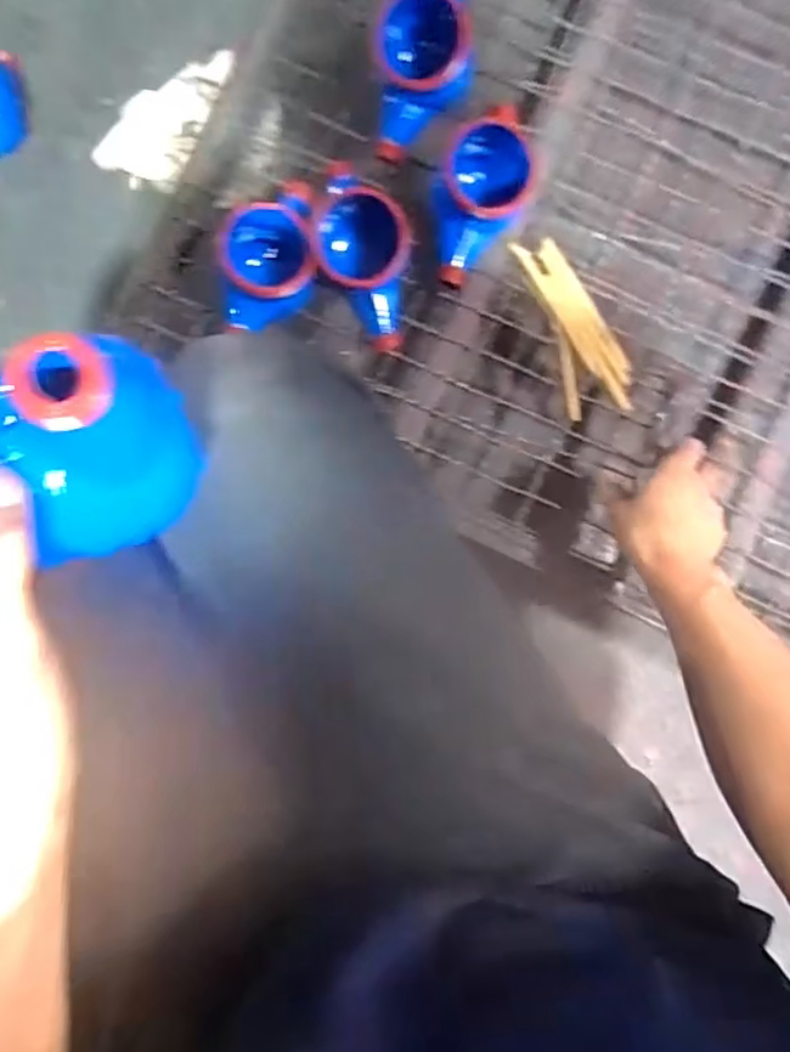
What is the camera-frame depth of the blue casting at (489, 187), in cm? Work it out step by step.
Opposite edges: (517, 116), (439, 273)
Real size across the line of sight ≈ 15.7 cm
Apparent size = sqrt((517 - 439)^2 + (273 - 116)^2) = 175 px
Focal length ≈ 720 px
Distance from the camera = focal length * real size / apparent size = 720 * 15.7 / 175 = 64.6 cm
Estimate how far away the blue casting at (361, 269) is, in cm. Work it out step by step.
Opposite edges: (336, 176), (390, 353)
Real size across the line of sight ≈ 16.6 cm
Apparent size = sqrt((390 - 336)^2 + (353 - 176)^2) = 185 px
Distance from the camera = focal length * real size / apparent size = 720 * 16.6 / 185 = 64.6 cm
